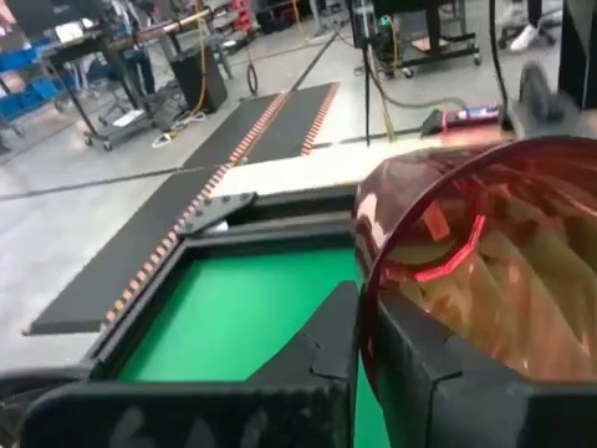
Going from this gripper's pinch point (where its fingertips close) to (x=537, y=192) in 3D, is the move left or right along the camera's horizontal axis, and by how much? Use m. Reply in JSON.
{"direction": "right", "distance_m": 0.060}

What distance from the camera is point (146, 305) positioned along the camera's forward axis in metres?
0.296

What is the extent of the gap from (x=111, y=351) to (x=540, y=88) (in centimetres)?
39.5

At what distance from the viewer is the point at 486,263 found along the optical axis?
0.135 m

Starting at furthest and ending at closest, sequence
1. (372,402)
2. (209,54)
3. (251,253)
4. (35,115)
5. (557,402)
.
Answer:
(35,115) → (209,54) → (251,253) → (372,402) → (557,402)

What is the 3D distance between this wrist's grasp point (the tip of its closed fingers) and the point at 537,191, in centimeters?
6.9

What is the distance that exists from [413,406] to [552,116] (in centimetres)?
35.1

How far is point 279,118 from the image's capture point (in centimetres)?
319.7

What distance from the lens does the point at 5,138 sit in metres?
4.864

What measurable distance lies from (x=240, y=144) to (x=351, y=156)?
263.3 centimetres

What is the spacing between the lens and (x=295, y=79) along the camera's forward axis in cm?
384.9

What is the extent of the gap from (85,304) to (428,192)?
210.8 cm

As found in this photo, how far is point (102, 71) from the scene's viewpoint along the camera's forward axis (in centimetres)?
410.4

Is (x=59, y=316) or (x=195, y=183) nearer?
(x=59, y=316)

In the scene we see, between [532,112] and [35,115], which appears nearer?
[532,112]

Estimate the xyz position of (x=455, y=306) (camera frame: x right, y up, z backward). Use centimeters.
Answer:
(5.3, -2.8, -13.1)

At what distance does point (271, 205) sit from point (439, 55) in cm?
328.0

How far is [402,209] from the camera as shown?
0.322 ft

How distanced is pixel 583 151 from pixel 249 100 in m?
3.963

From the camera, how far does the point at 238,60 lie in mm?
5111

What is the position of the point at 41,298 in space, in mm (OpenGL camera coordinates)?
(-1288, -374, -2104)

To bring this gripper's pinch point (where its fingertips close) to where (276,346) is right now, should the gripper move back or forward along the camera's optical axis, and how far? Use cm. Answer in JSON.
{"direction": "forward", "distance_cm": 13.4}

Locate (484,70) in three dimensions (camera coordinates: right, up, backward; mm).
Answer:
(1380, 1139, -2890)

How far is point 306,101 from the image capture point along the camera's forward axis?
11.006ft

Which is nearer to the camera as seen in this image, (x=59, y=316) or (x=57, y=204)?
(x=59, y=316)

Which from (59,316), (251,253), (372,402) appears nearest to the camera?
(372,402)

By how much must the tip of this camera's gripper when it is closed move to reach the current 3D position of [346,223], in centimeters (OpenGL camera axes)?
(1.9, 2.1, -19.9)
